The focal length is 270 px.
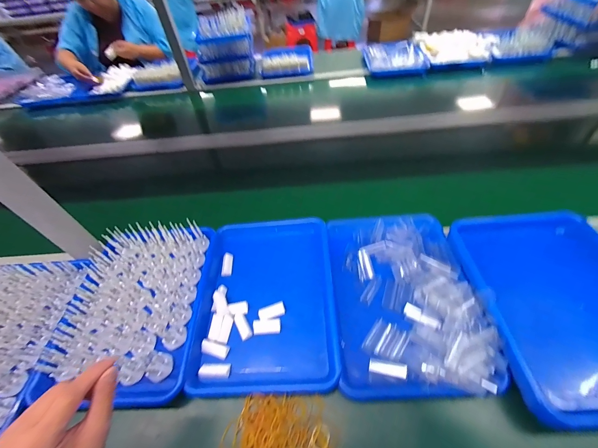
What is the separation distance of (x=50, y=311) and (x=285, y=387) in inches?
19.18

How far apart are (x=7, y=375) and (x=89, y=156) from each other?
0.715m

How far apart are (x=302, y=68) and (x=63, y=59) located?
126.2 cm

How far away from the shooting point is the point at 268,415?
0.385 meters

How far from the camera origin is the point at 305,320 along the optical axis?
47.6cm

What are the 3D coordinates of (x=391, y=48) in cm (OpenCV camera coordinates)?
(44.6, -85.0, 130.2)

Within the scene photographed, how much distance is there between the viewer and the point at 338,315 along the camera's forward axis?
47.9 cm

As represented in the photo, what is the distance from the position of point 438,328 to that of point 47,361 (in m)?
0.639

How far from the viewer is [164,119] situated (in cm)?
158.6

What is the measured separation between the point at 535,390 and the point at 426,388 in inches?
5.37

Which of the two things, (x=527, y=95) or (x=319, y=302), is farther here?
(x=527, y=95)

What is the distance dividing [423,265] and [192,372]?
17.34 inches

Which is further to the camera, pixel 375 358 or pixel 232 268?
pixel 232 268

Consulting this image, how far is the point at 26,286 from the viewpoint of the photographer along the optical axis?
56.2cm

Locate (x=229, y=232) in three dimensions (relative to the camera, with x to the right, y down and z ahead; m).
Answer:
(-0.156, 0.019, 0.605)

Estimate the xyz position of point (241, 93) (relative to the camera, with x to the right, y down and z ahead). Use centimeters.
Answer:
(-30.9, -69.8, 144.0)

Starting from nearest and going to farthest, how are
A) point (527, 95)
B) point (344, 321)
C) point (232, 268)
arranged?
point (344, 321)
point (232, 268)
point (527, 95)

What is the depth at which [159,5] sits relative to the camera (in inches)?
40.13

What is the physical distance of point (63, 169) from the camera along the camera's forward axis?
87.5 centimetres

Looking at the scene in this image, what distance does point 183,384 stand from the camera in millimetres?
411

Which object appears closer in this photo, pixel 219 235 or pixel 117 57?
pixel 219 235

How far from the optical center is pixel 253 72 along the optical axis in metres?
1.287

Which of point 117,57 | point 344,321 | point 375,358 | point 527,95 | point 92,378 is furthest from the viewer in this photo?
point 117,57
